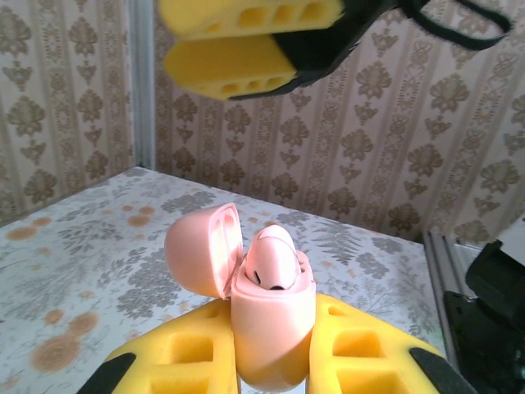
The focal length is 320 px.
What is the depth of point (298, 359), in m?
0.068
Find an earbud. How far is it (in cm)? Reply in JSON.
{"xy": [272, 262], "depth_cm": 6.8}
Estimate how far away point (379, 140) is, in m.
0.672
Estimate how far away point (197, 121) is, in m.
0.797
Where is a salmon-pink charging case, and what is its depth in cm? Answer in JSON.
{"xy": [272, 320], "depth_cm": 6.6}
